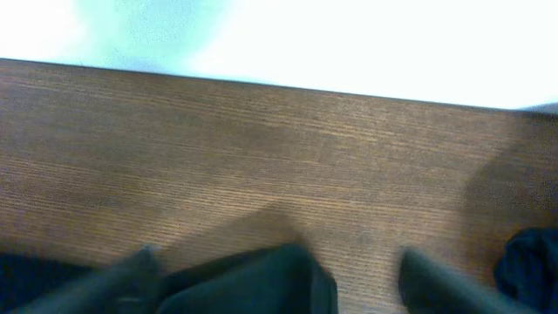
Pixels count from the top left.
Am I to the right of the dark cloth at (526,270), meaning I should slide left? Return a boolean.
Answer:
False
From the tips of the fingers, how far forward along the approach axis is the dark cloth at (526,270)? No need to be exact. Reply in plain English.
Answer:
The dark cloth at (526,270) lies ahead of the gripper tips, along the gripper axis, by 0.04 meters.
